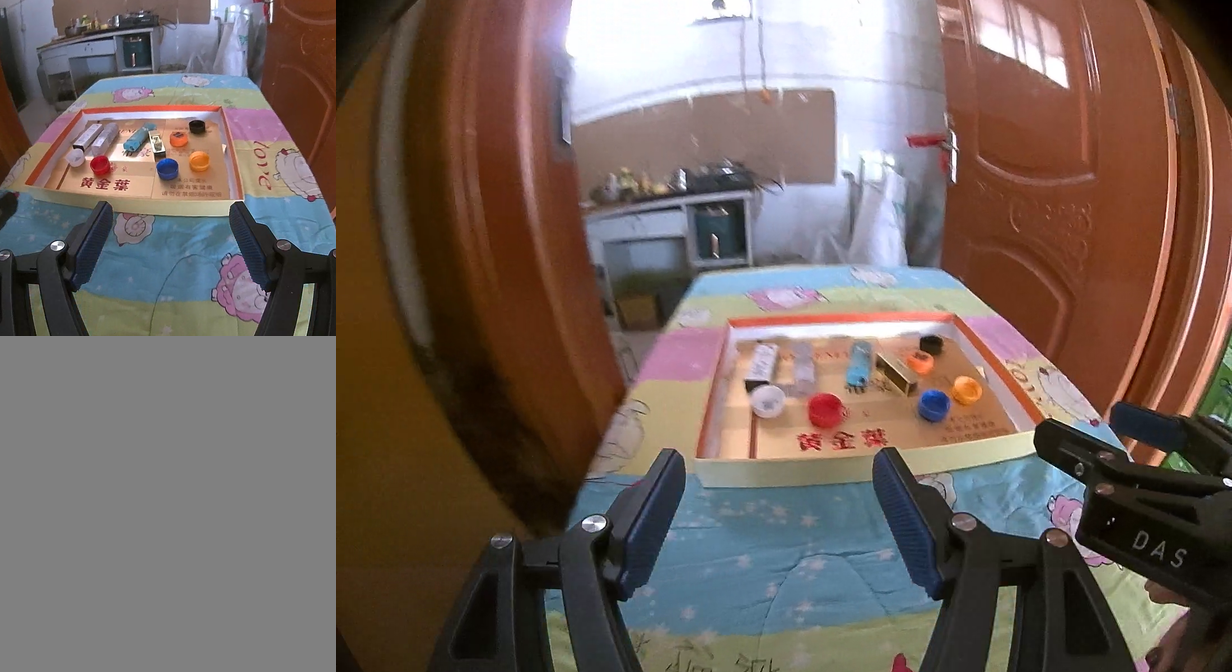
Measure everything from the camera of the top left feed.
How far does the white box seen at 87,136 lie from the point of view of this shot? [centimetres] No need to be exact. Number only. 35
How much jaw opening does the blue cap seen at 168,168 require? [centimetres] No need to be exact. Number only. 3
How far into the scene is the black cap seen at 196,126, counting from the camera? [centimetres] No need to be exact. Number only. 37
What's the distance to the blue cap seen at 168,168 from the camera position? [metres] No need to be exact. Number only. 0.28
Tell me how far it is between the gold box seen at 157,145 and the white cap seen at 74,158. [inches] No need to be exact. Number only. 5
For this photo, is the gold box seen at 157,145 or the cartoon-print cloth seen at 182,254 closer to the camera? cartoon-print cloth
